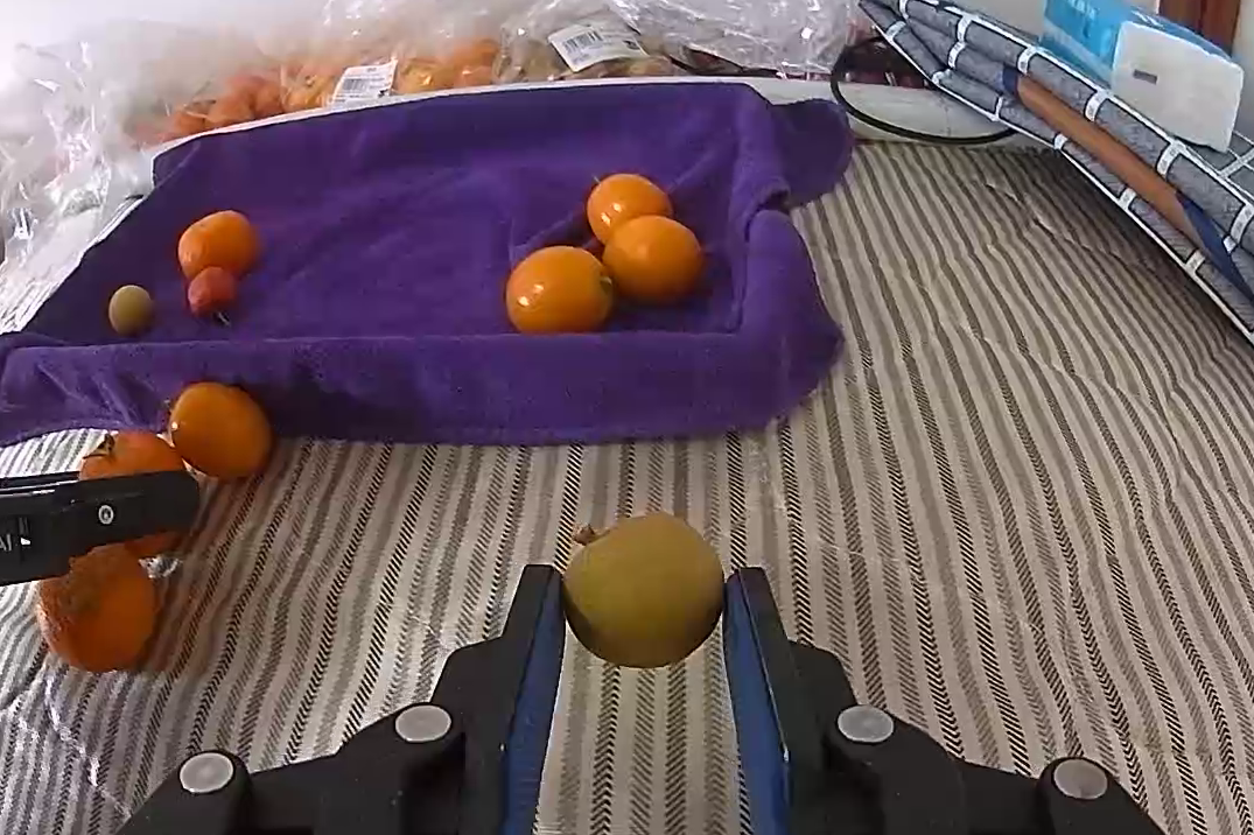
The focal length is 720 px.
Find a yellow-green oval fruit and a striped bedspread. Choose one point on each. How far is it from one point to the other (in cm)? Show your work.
Yellow-green oval fruit: at (644, 589), depth: about 10.8 cm
Striped bedspread: at (1052, 516), depth: about 18.4 cm
Offset across the image: about 12.0 cm
Depth offset = 18.4 - 10.8 = 7.6 cm
Total distance = sqrt(offset across the image^2 + depth offset^2) = sqrt(12.0^2 + 7.6^2) = 14.2 cm
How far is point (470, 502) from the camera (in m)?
0.21
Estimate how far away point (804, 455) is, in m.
0.21
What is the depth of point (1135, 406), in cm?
21.1
